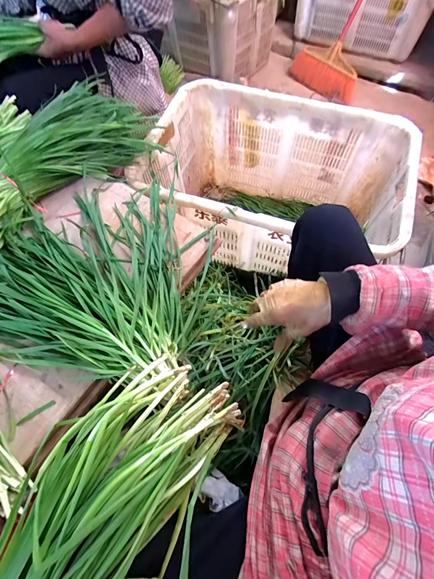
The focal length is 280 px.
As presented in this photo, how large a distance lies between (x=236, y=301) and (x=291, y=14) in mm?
1786

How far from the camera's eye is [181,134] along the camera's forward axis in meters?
0.89

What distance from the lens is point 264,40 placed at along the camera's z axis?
141.2cm

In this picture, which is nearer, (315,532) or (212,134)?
(315,532)

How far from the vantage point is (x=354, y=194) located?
0.99 m

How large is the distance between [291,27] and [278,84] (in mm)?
383

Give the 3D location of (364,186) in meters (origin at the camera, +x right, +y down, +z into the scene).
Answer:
(0.481, -0.333, 0.926)

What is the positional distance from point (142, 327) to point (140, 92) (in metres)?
0.82

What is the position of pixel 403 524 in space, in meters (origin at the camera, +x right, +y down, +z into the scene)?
(0.134, 0.168, 0.195)

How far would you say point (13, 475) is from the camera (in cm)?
36.9

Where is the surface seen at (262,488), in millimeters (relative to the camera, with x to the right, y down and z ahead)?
(62, 271, 373)

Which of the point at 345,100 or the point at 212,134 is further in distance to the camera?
the point at 345,100

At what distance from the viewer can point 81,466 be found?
24.4 cm

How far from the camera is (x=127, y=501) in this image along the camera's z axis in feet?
0.76

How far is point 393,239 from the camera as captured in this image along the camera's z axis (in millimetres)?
596

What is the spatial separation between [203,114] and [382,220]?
64.4 centimetres

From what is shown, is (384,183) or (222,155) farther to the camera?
(222,155)

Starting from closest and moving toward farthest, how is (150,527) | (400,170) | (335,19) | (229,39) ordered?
(150,527) < (400,170) < (229,39) < (335,19)

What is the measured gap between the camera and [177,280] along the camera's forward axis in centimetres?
50.1

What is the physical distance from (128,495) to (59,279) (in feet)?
1.19

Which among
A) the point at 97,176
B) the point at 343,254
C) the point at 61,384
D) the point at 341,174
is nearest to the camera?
the point at 61,384

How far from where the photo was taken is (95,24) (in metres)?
0.67

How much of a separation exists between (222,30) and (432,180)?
105.5cm
